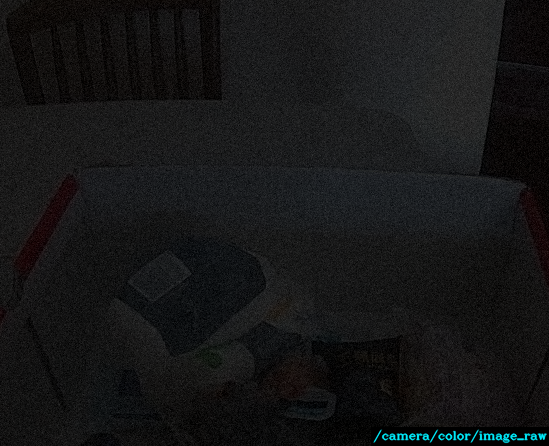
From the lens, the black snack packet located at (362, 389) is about twelve inches away.
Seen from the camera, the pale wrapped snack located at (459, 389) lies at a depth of eleven inches.
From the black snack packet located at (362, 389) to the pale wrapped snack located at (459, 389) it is two inches.
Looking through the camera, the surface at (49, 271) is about thirteen inches away.
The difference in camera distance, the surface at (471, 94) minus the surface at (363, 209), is thirty-eight inches.
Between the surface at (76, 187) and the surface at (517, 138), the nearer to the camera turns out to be the surface at (76, 187).
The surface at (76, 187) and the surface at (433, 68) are forty-four inches apart.
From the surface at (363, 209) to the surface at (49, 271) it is seven inches.
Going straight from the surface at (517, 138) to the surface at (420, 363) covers eighty-six inches.
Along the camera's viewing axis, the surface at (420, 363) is twelve inches out.
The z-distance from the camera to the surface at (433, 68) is fifty-two inches.
